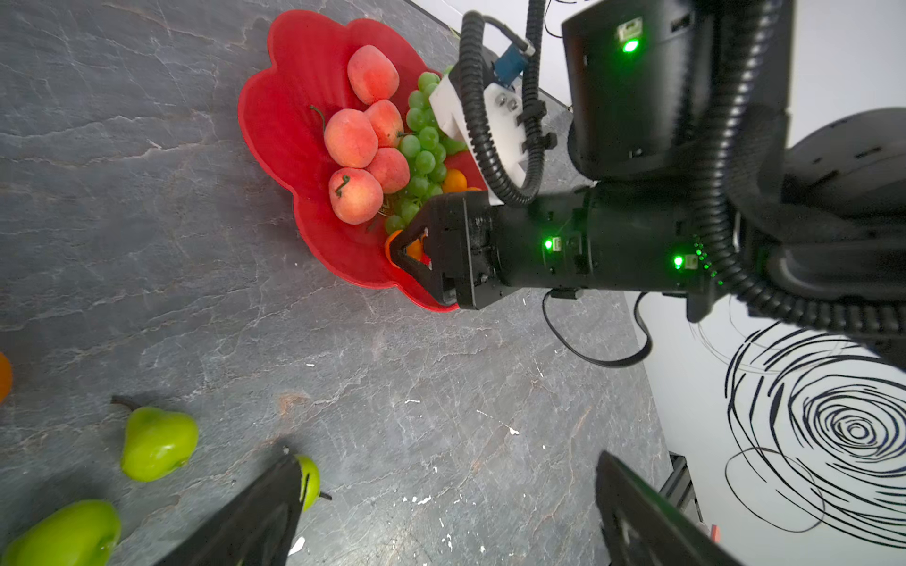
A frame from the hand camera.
gripper-frame offset to the red scalloped fruit bowl at (289, 97)?
Left: 12.0 centimetres, up: 9.9 centimetres, forward: 21.0 centimetres.
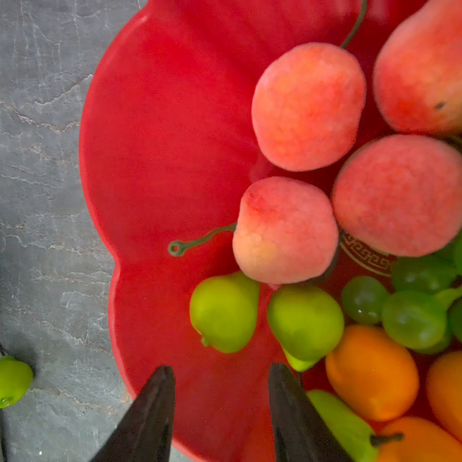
gripper-frame offset to the red scalloped fruit bowl at (170, 160)?
Left: 2.3 centimetres, up: 6.3 centimetres, forward: 5.1 centimetres.
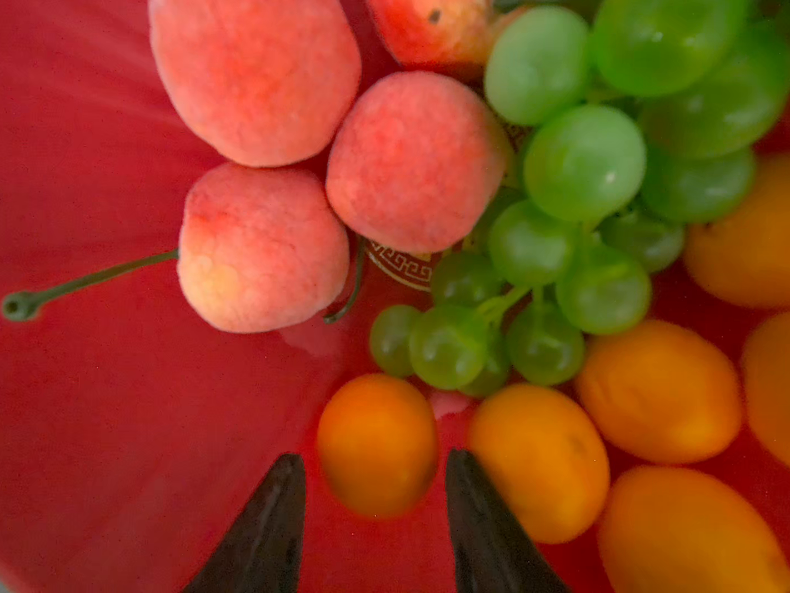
gripper-frame offset to the red scalloped fruit bowl at (25, 157)?
Left: 8.7 centimetres, up: 6.8 centimetres, forward: 2.9 centimetres.
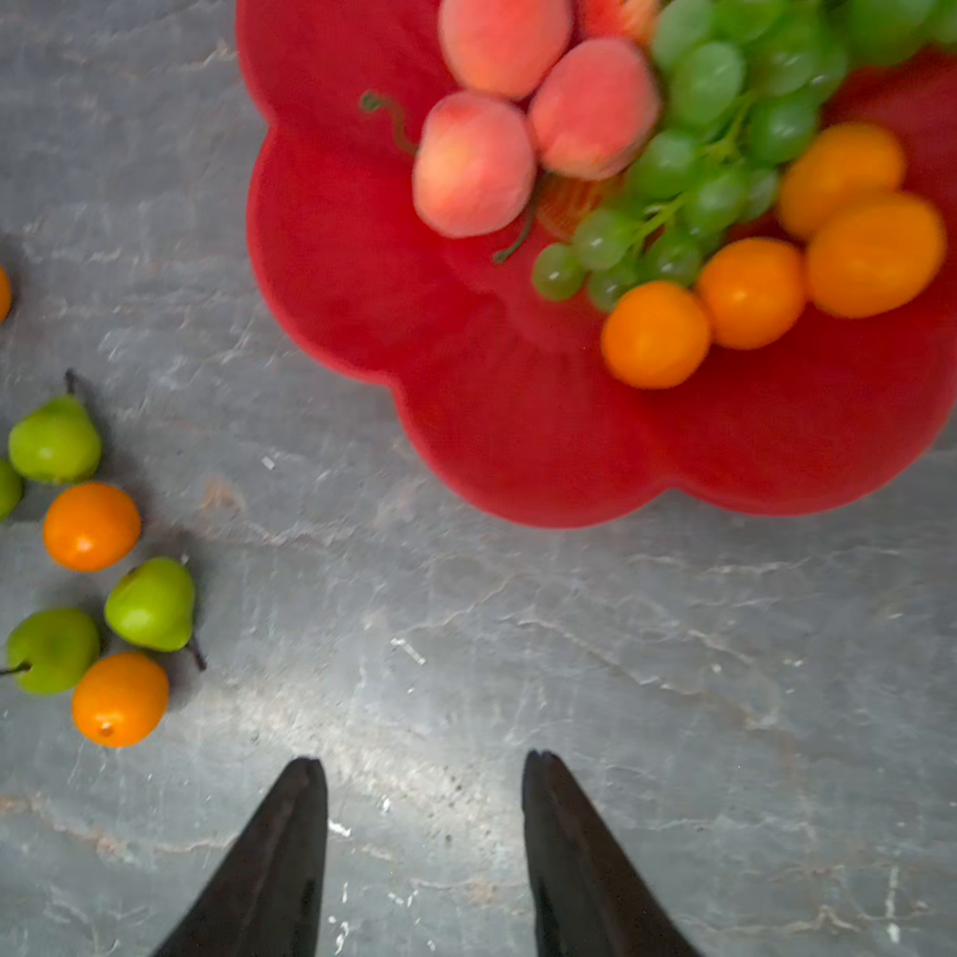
gripper-frame offset to the bowl at (501, 431)?
Right: 2.4 centimetres, up: 2.2 centimetres, forward: 10.1 centimetres.
